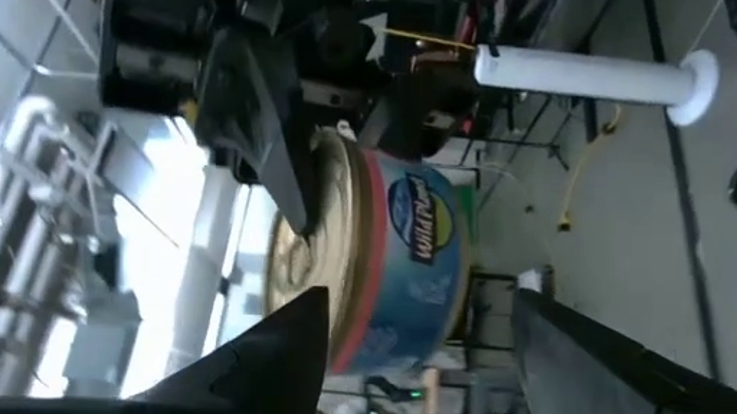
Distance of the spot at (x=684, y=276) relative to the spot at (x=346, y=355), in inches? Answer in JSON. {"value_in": 78.7}
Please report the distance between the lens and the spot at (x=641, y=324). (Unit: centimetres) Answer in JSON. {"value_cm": 194.6}
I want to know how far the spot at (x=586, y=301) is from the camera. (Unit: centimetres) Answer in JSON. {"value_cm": 243.0}
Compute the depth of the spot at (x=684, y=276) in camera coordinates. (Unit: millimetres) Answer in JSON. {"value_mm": 1730}
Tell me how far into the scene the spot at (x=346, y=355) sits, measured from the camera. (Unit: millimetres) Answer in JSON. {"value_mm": 161}
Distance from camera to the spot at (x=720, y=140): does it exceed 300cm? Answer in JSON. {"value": false}
